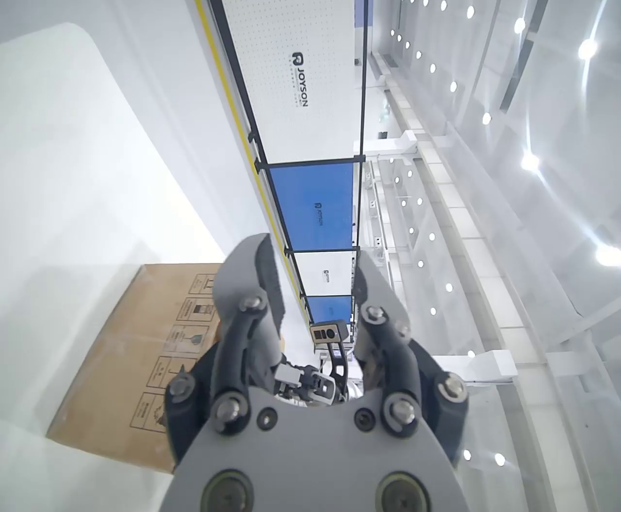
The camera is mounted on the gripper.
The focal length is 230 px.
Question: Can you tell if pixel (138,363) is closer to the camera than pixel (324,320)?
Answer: yep

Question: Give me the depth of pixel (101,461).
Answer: 0.9 feet

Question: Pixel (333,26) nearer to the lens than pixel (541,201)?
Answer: yep

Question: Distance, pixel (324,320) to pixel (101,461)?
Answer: 17.4 feet

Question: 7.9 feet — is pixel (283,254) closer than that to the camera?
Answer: nope

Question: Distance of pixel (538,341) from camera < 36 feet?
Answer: yep

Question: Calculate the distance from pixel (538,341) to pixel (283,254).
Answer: 20.0 feet

